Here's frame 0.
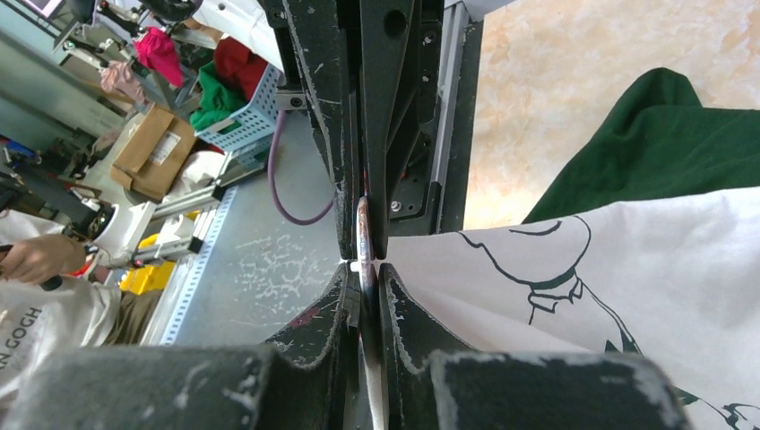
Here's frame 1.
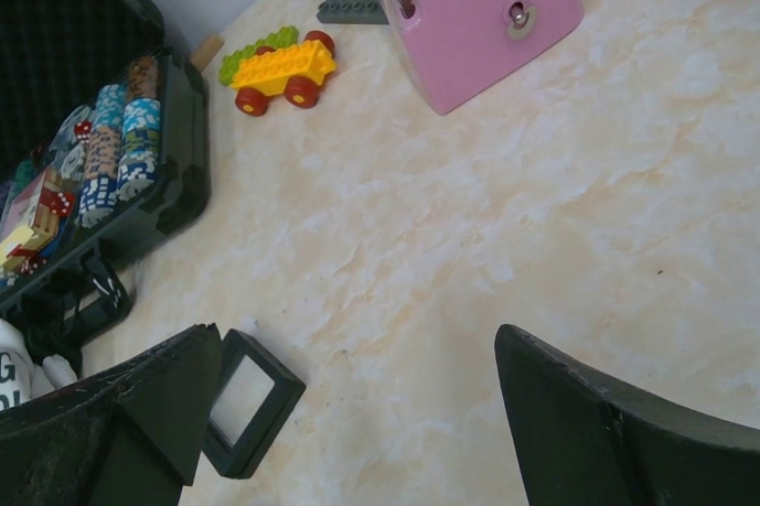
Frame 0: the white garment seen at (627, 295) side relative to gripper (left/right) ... right
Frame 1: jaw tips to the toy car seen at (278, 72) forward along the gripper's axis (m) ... 0.31
